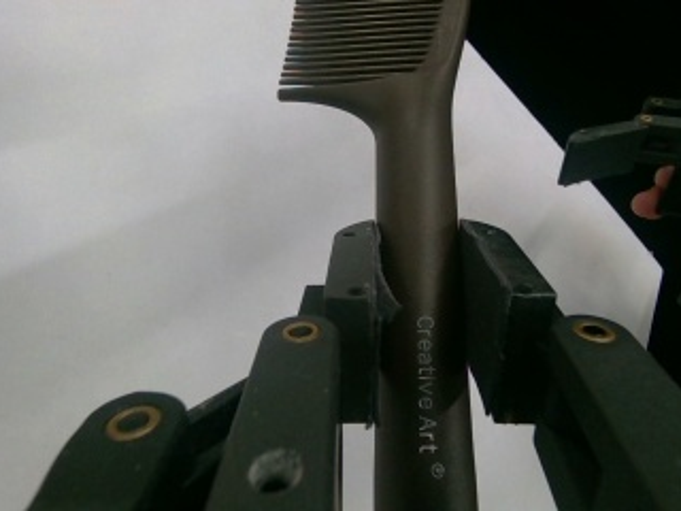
Question: What's the additional depth of the spot at x=482, y=192 compared with the spot at x=90, y=141? Tell me briefly.
Answer: by 0.117 meters

Question: Find the difference in distance from the camera, the spot at x=50, y=133 versus the spot at x=379, y=473. Tell me briefly.
Answer: About 0.083 meters.

Question: Where along the depth axis is the spot at x=69, y=429, counting from the camera? Answer in a sentence.
Answer: Its depth is about 0.128 meters.

